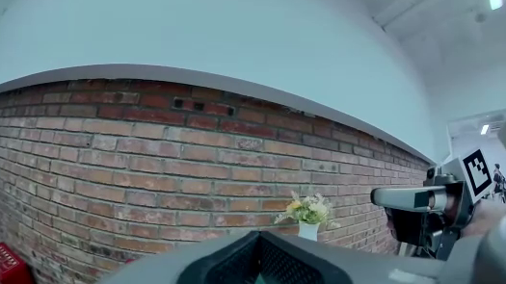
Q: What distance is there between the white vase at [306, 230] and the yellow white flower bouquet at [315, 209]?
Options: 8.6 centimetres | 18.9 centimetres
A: 8.6 centimetres
